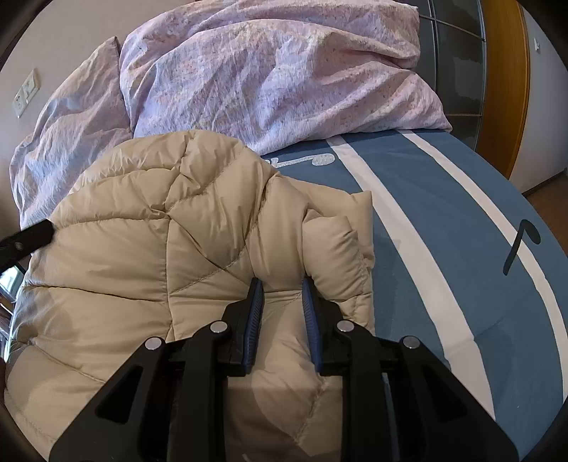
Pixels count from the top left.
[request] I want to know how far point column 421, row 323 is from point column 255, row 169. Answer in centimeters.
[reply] Roughly 15.0 centimeters.
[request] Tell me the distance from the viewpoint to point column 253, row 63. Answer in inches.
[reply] 9.1 inches.
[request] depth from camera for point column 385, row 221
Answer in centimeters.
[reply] Estimated at 18.6 centimeters.
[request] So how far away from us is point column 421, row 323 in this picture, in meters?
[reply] Depth: 0.118 meters.
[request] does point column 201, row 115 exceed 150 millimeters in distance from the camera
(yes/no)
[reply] Yes
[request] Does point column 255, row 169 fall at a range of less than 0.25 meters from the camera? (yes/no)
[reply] Yes
